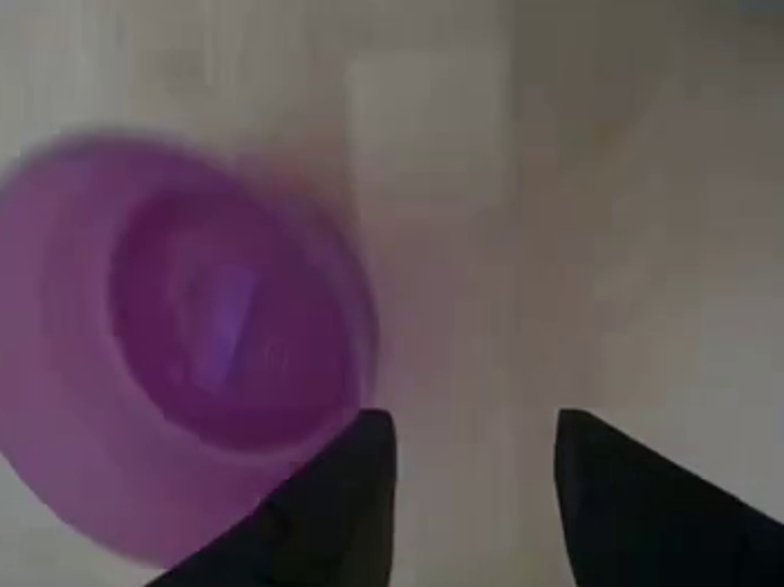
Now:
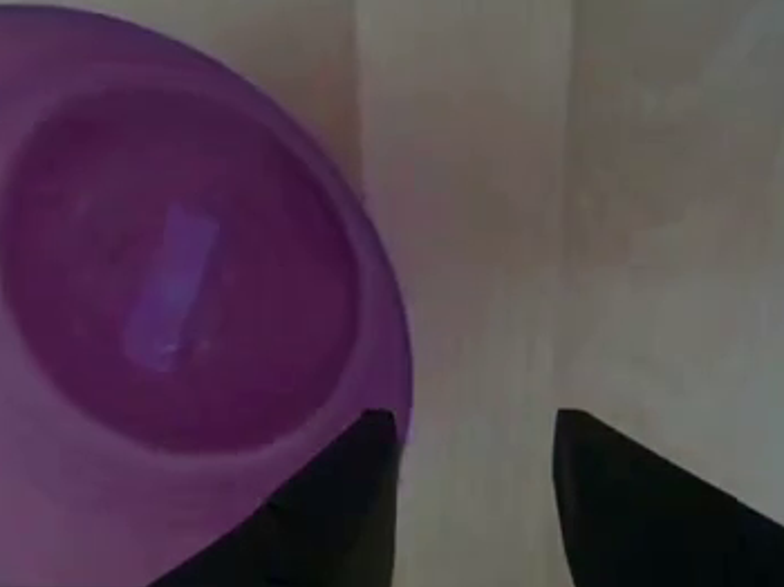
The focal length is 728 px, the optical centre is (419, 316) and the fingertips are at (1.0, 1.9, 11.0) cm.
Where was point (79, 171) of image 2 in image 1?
[161, 237]
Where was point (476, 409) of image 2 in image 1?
[463, 427]
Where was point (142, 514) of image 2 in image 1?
[212, 493]
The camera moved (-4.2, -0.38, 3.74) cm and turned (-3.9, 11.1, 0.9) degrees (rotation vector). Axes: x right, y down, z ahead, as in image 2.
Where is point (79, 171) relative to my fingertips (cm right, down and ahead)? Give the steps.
In image 1: (161, 237)
Lens distortion: small
Corrected for the turn = (161, 237) rotated by (3.9, -11.1, -0.9) degrees = (-17, 182)
Shift in x = -17 − 79 = -96 px
Pixels from centre = -17 − 419 = -436 px
Depth = (focal length × move right − pixels from centre × move ahead) / shift = (728 × (-4.2) − (-436) × 3.74) / (-96) = (-3057.6 − (-1630.64)) / (-96) = -1426.96 / (-96) = 14.9 cm
Right of the camera = (x − centre x) × depth / focal length = (79 − 419) × 14.9 / 728 = -7.0 cm
Down from the camera = (y − centre y) × depth / focal length = (171 − 316) × 14.9 / 728 = -3.0 cm
Offset = (right, down, depth) − fingertips = (-7.0, -3.0, 14.9) − (1.0, 1.9, 11.0) = (-8.0, -4.9, 3.9) cm
Between the fingers? no
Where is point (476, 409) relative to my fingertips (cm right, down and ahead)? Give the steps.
In image 1: (463, 427)
Lens distortion: small
Corrected for the turn = (463, 427) rotated by (3.9, -11.1, -0.9) degrees = (323, 378)
Shift in x = 323 − 476 = -153 px
Pixels from centre = 323 − 419 = -96 px
Depth = (focal length × move right − pixels from centre × move ahead) / shift = (728 × (-4.2) − (-96) × 3.74) / (-153) = (-3057.6 − (-359.04)) / (-153) = -2698.56 / (-153) = 17.6 cm
Right of the camera = (x − centre x) × depth / focal length = (476 − 419) × 17.6 / 728 = 1.4 cm
Down from the camera = (y − centre y) × depth / focal length = (409 − 316) × 17.6 / 728 = 2.2 cm
Offset = (right, down, depth) − fingertips = (1.4, 2.2, 17.6) − (1.0, 1.9, 11.0) = (0.4, 0.3, 6.6) cm
Between the fingers? no
